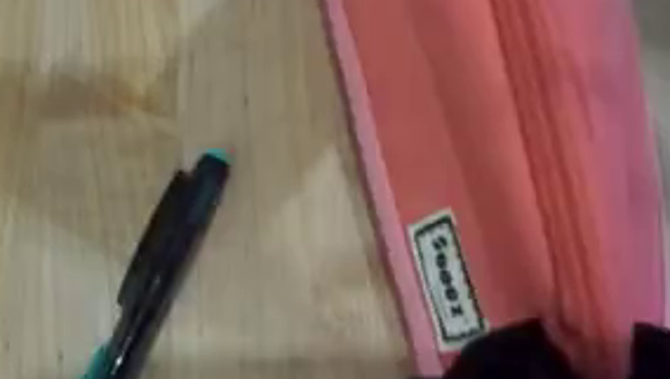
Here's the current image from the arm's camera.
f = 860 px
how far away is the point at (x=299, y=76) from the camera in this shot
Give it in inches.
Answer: 11.7
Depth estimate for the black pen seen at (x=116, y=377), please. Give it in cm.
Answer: 26.0
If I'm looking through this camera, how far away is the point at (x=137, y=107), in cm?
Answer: 29.3
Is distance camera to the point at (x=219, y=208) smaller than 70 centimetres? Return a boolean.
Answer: True
